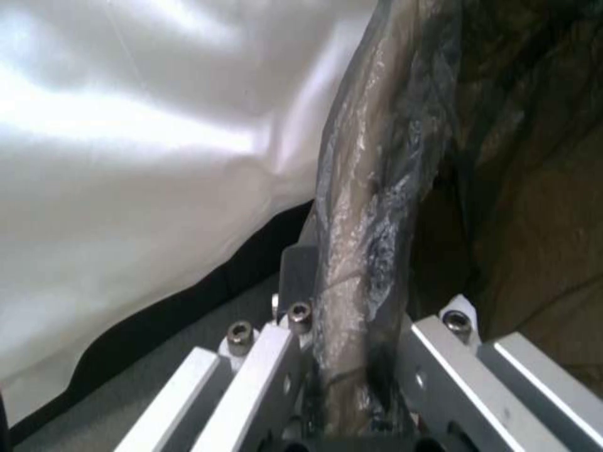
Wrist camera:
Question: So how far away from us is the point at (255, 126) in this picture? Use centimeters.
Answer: 21.1 cm.

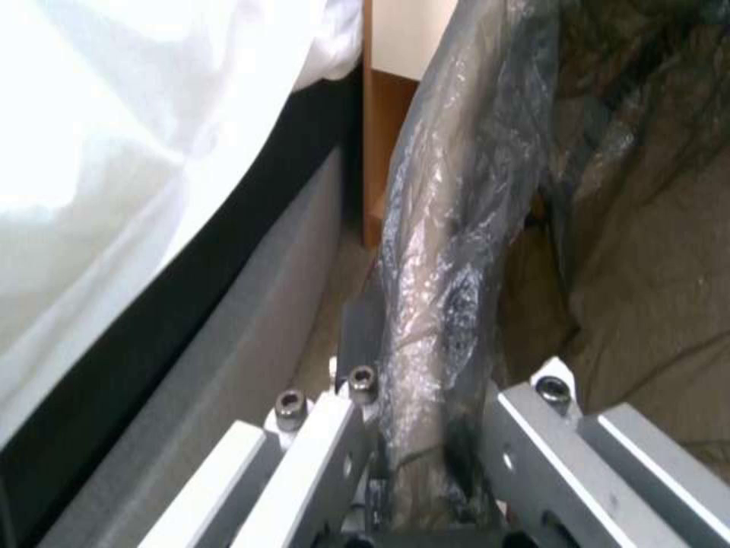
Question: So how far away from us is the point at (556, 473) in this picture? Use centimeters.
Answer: 7.4 cm.

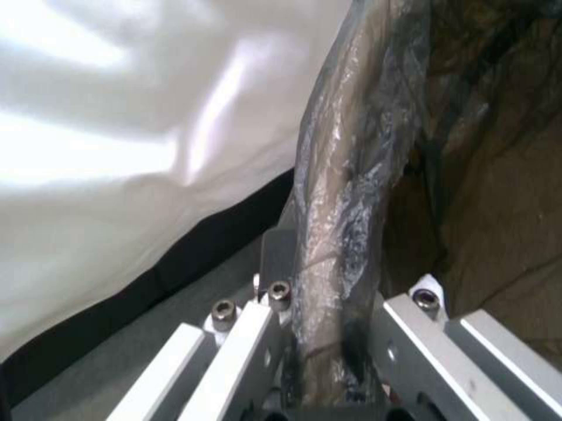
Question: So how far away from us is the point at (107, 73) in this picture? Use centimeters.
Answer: 16.1 cm.

